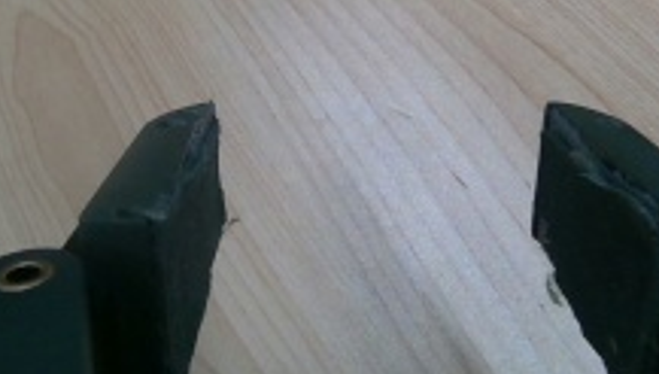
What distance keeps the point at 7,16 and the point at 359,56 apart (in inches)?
4.67

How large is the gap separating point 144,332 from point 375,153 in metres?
0.111

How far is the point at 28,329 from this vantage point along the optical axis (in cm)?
6.3

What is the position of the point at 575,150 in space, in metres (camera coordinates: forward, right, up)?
(0.088, 0.033, 0.005)

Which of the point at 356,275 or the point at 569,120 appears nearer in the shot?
the point at 569,120

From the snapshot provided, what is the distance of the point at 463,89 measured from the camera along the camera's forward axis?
0.185 metres

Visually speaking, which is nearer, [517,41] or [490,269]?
[490,269]

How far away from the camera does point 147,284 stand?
0.242 feet

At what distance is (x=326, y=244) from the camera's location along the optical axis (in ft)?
0.557

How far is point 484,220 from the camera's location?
6.62 inches

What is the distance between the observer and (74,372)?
2.30 inches

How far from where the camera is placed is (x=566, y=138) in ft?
0.300

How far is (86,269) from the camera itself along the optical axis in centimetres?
7.3

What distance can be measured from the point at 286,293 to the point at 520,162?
0.069 m

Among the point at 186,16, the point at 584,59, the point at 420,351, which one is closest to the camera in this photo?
the point at 420,351

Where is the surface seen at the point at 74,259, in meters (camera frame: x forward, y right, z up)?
(0.071, -0.027, -0.008)

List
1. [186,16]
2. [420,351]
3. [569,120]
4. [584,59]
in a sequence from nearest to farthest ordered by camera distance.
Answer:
[569,120] → [420,351] → [584,59] → [186,16]

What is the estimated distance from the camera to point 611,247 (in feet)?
0.264

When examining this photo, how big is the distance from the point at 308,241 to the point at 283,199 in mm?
14

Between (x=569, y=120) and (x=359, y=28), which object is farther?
(x=359, y=28)

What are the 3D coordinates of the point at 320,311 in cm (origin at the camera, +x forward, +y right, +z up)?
(16.3, -0.2, -3.0)

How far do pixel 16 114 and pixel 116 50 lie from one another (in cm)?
3.5

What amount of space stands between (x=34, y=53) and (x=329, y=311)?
0.412 ft
